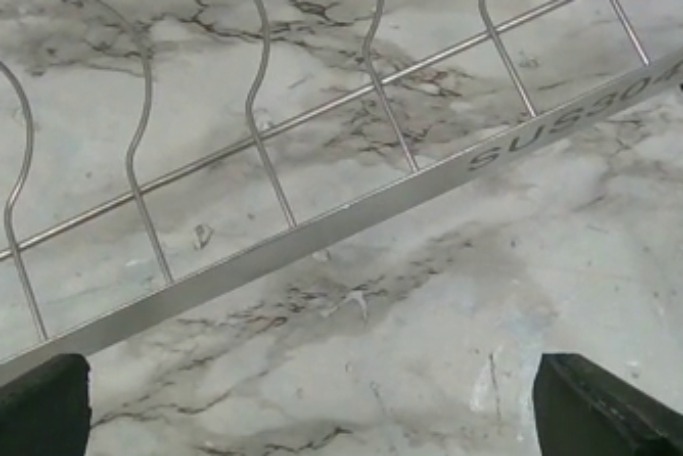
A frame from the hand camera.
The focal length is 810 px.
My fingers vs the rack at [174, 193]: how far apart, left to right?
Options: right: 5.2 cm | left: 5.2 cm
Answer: left: 5.2 cm
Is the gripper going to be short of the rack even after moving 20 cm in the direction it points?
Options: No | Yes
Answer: No
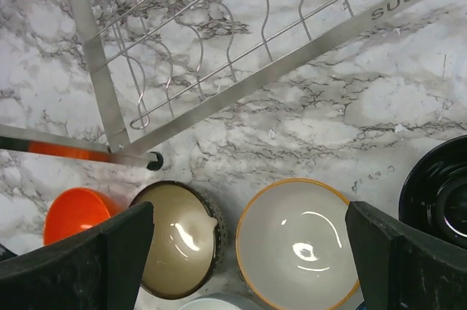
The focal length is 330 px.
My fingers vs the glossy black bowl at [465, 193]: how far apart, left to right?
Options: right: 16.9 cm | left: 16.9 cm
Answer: right: 16.9 cm
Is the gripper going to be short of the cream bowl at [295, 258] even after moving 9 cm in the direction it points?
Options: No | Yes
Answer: No
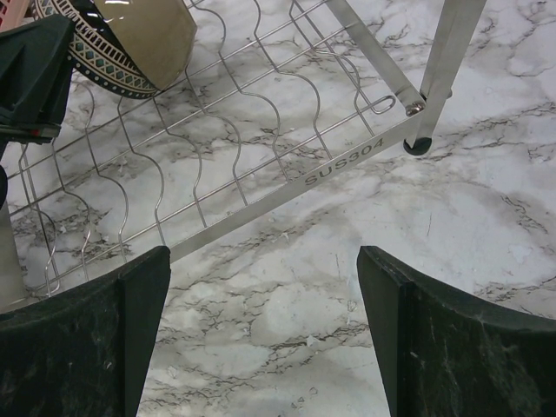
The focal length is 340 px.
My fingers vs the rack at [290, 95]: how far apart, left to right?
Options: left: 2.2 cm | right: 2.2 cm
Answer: right: 2.2 cm
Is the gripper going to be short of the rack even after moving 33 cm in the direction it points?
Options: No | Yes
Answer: No
